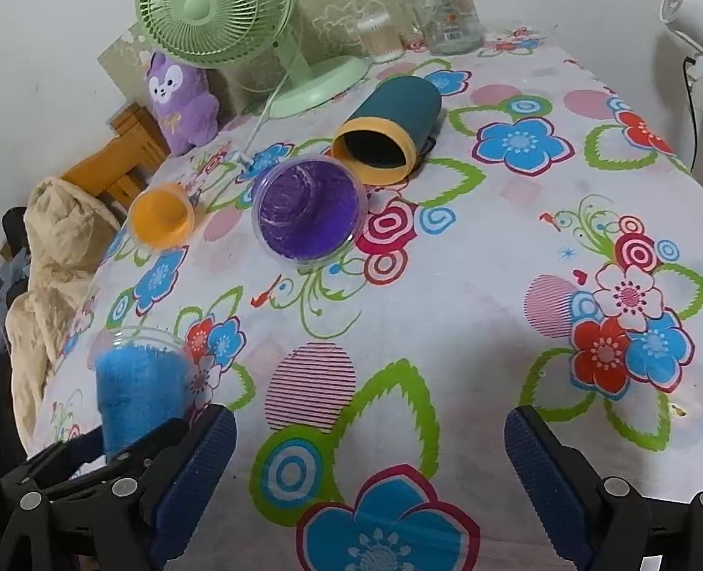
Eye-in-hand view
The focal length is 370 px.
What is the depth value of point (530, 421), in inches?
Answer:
3.6 in
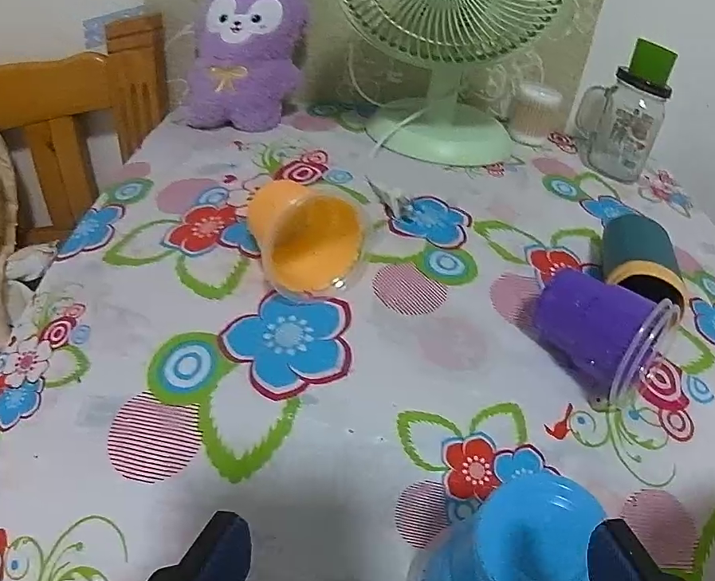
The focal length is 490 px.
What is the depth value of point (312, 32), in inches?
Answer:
22.7 in
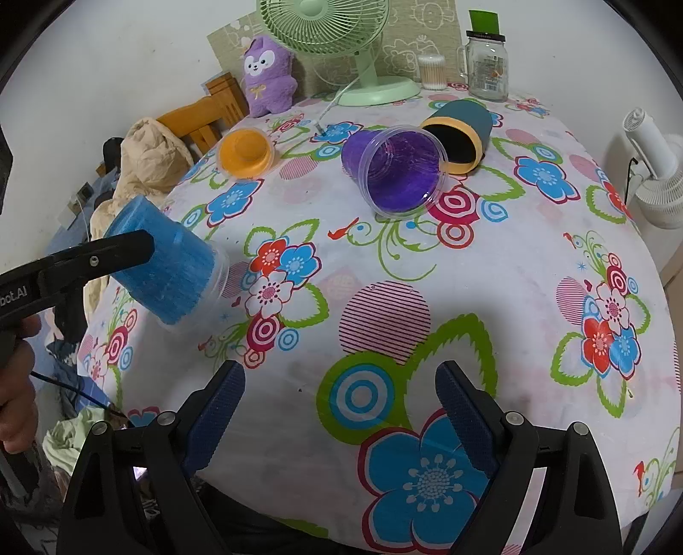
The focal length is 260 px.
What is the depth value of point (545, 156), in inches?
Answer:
8.3 in
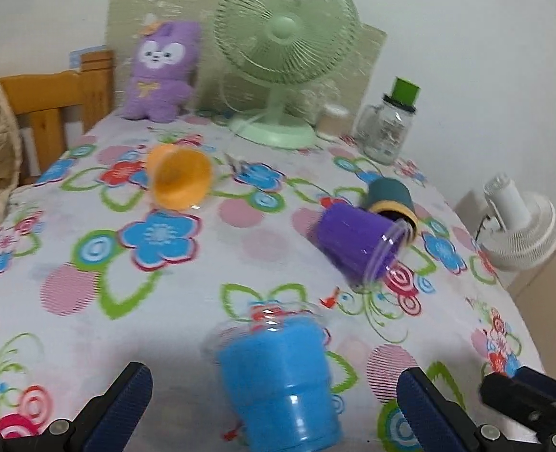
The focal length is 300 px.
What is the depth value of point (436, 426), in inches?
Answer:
2.6 in
